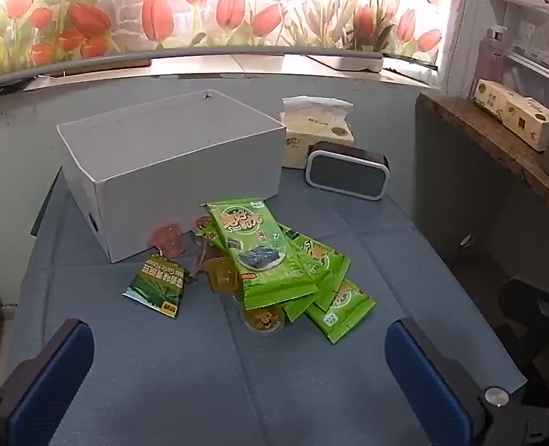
The 3D distance between the spot at (286, 363) and the spot at (510, 107) comes to 31 inches.
The spot at (200, 358) and the spot at (320, 201) are 13 inches apart.
The picture puts the spot at (320, 201) at a depth of 23 inches.
